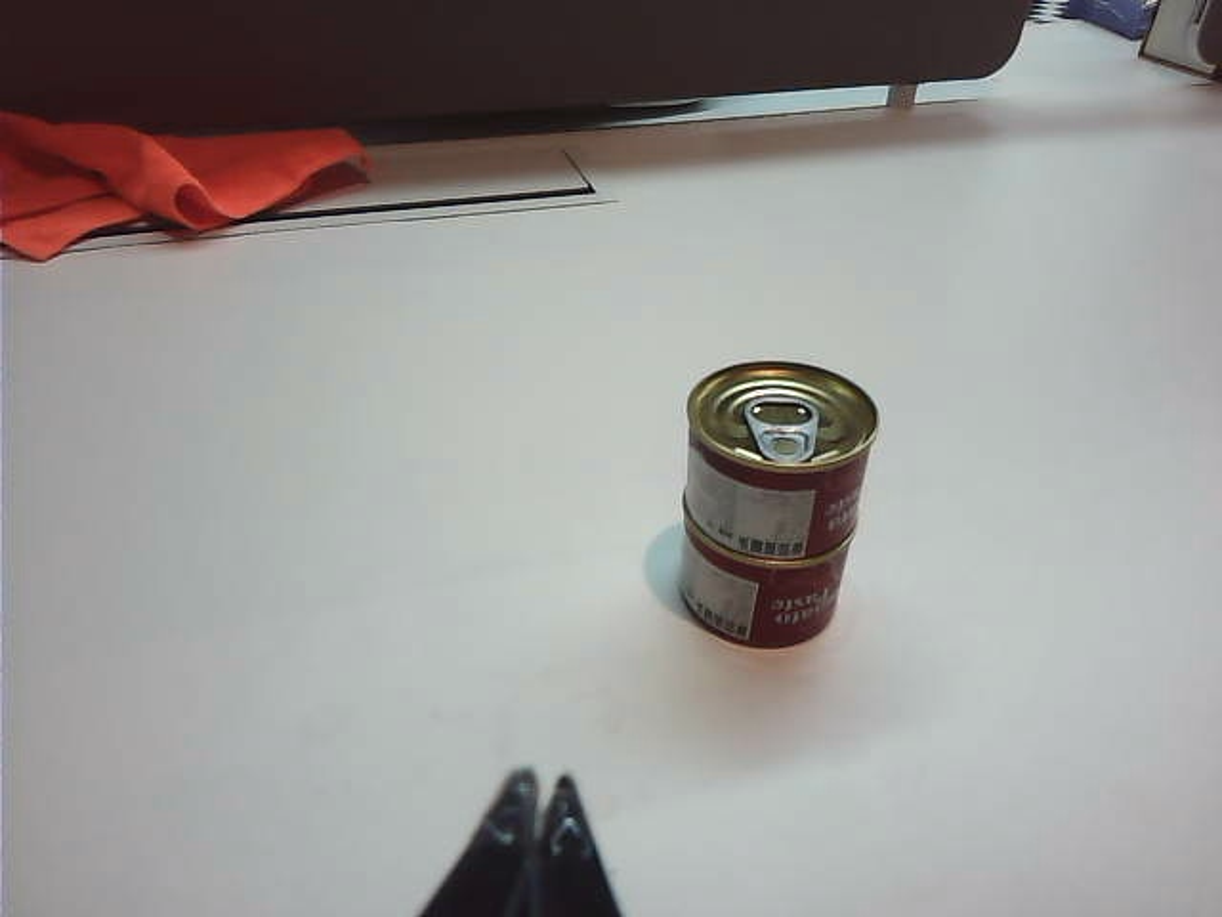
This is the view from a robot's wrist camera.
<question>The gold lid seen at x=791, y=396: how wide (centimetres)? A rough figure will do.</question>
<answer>5 centimeters</answer>
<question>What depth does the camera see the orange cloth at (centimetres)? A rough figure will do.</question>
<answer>57 centimeters</answer>
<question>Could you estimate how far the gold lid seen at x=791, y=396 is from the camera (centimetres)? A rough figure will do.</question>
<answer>25 centimeters</answer>
